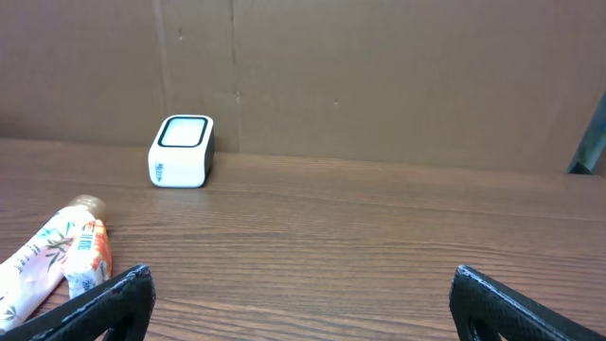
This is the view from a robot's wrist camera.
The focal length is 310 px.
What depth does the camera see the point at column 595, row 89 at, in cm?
Around 54.5cm.
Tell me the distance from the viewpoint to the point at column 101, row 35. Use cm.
57.7cm or so.
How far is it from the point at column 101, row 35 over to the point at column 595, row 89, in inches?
The distance is about 35.9in.
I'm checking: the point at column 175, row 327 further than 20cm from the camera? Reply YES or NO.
YES
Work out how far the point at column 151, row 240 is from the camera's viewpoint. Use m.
It's about 0.388m away.
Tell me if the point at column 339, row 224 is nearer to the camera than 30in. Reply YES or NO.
YES
